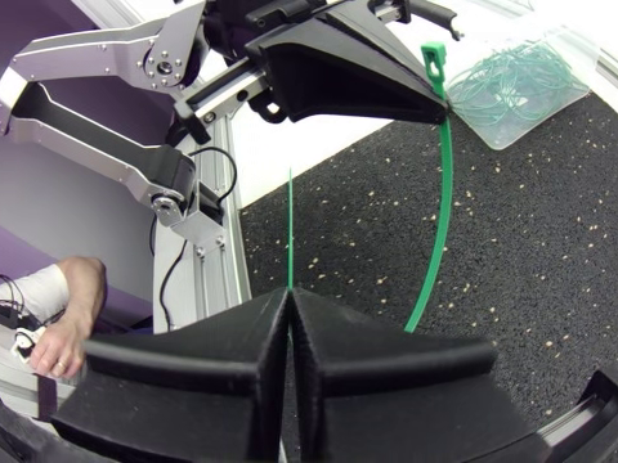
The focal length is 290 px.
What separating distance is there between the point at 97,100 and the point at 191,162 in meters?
1.54

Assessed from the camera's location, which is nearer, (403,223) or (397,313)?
(397,313)

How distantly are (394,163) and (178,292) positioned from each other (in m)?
0.39

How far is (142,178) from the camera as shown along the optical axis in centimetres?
32.3

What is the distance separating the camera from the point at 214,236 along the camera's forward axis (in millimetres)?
408

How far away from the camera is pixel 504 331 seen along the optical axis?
21.5cm

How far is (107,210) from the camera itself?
1.25 meters

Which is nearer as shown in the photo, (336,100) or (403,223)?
(336,100)

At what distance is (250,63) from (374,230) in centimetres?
24.1

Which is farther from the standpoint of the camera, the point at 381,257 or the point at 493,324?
the point at 381,257

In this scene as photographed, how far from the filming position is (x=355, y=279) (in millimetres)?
313

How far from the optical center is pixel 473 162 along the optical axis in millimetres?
303

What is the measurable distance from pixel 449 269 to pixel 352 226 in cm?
12.7

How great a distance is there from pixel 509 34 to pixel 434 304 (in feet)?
1.75

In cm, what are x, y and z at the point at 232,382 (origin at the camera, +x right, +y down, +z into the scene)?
(-1.1, 2.3, 3.8)

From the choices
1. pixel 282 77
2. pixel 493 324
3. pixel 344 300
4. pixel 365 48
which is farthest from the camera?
pixel 344 300

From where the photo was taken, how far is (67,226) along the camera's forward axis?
989 mm

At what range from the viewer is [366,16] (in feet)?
0.36

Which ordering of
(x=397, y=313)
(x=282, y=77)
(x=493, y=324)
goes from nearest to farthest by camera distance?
1. (x=282, y=77)
2. (x=493, y=324)
3. (x=397, y=313)

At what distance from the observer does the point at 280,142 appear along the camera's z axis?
1.657 ft

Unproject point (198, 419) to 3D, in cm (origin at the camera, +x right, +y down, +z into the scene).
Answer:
(-1.6, 2.8, 3.4)

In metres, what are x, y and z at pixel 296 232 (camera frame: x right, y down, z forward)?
(-0.016, 0.001, 0.382)

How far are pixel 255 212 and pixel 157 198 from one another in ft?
0.49
